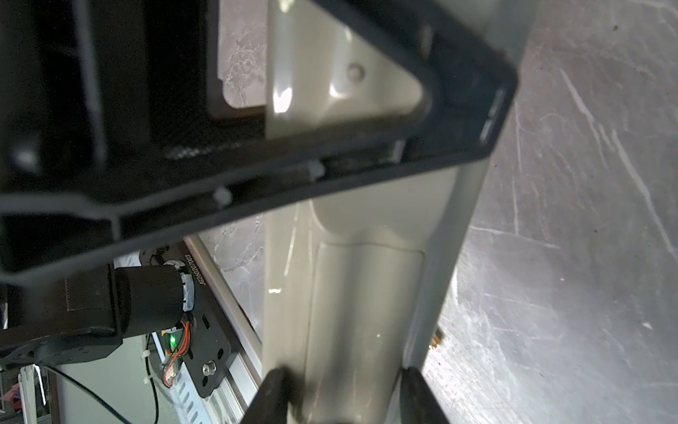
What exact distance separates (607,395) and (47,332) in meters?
0.345

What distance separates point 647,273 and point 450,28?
17.2cm

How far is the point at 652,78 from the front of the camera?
15.2 cm

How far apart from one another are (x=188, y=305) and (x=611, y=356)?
0.341m

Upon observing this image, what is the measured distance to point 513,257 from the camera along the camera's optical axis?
0.603 ft

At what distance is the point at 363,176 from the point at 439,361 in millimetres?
184

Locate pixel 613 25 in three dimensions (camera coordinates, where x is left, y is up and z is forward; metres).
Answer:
(-0.142, 0.090, 0.161)

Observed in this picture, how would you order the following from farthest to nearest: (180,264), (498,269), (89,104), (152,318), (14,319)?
(180,264) > (152,318) > (14,319) > (498,269) > (89,104)

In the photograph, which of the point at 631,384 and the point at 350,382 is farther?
the point at 631,384

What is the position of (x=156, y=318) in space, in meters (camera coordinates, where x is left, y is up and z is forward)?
(0.173, -0.093, 0.326)

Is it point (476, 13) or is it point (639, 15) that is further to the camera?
point (639, 15)

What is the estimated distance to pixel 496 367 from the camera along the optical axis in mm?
186

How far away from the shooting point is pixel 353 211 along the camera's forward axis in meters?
0.067

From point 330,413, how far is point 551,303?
0.138m

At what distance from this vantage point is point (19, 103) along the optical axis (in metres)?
0.041

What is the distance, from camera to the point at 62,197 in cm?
4.5

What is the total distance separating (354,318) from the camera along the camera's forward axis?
8.1 centimetres

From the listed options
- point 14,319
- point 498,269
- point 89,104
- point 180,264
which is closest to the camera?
point 89,104

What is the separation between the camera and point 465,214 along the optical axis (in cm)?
7.1

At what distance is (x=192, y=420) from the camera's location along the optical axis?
347mm

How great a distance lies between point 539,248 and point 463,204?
0.136 metres

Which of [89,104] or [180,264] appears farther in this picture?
[180,264]

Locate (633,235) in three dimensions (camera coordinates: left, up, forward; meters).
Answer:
(-0.141, -0.010, 0.153)
